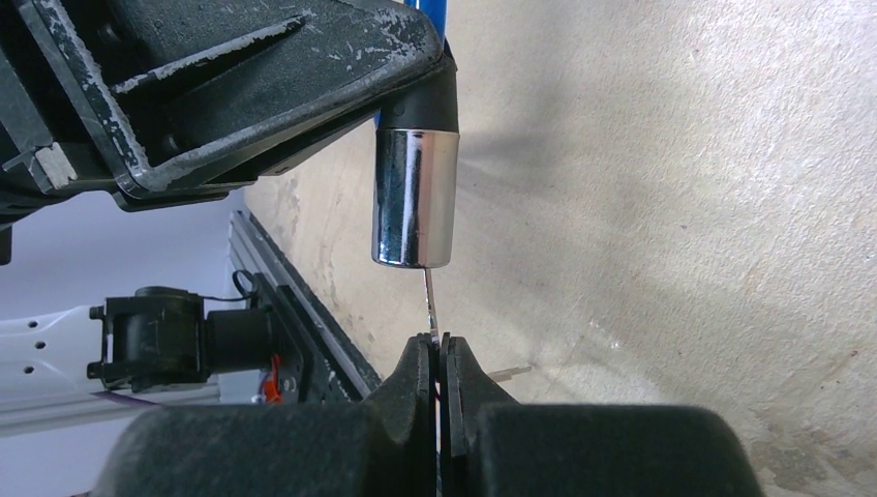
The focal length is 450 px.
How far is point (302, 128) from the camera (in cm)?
12.0
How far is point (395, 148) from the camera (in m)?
0.123
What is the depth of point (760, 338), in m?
0.119
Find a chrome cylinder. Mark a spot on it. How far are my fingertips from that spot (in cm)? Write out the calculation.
Where the fingertips would meet: pixel (441, 334), depth: about 14.8 cm
Chrome cylinder: pixel (415, 165), depth: about 12.3 cm
Forward = object depth - fingertip depth = 12.3 - 14.8 = -2.5 cm
Right of the fingertips: about -0.7 cm
Down from the fingertips: about -5.1 cm
Straight-line distance = sqrt(forward^2 + right^2 + down^2) = sqrt((-2.5)^2 + (-0.7)^2 + (-5.1)^2) = 5.7 cm
